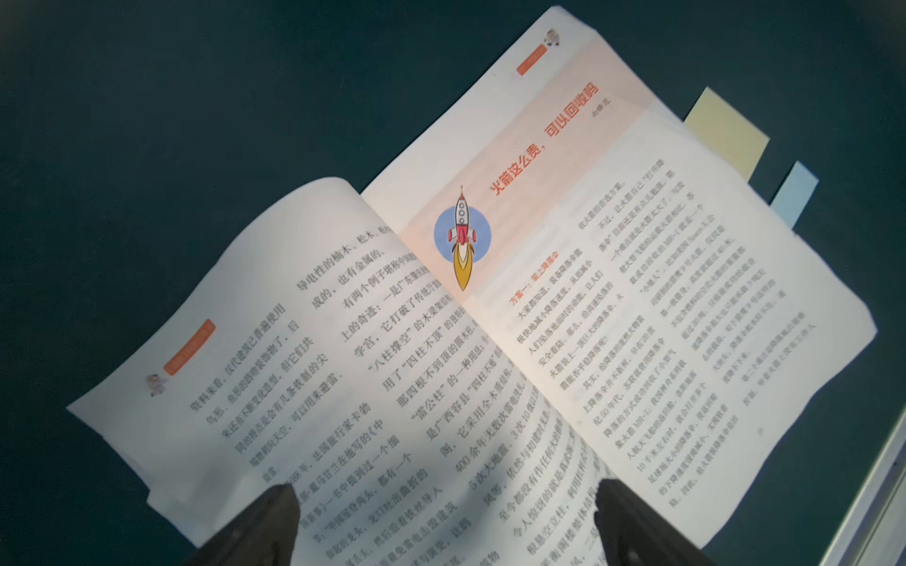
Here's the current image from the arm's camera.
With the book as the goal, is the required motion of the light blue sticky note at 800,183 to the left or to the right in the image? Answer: Left.
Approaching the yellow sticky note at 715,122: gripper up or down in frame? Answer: Up.
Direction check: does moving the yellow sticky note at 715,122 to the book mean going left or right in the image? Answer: Left.
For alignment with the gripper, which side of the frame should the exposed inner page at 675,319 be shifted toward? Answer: Left.
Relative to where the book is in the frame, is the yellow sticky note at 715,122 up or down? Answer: Up.
